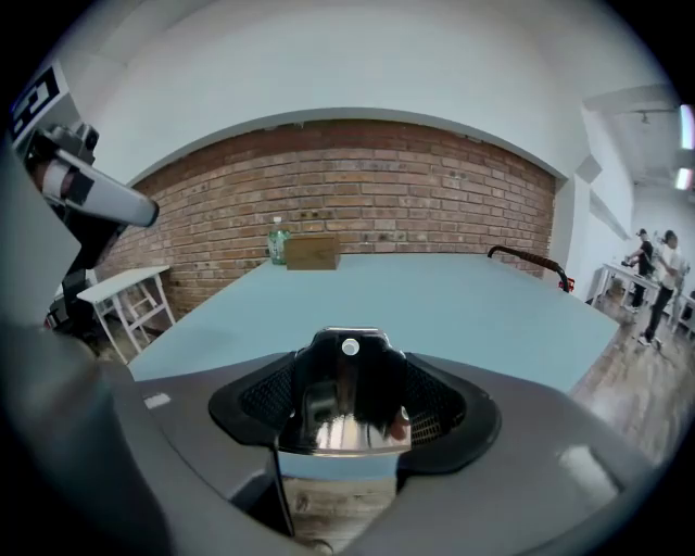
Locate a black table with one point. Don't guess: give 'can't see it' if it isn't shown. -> can't see it
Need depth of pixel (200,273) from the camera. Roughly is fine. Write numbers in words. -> Thirty-three inches
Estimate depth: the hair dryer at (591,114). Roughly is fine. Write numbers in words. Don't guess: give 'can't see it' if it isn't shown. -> can't see it
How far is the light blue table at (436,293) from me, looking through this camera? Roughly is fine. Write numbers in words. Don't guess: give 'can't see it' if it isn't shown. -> Fifteen inches
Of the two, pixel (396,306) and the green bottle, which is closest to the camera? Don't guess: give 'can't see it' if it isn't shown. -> Pixel (396,306)
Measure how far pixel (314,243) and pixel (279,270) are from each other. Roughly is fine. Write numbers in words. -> Seven inches
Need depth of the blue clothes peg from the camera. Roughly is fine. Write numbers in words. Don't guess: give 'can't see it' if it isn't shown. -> can't see it
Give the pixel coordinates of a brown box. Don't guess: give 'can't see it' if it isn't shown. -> (312,252)
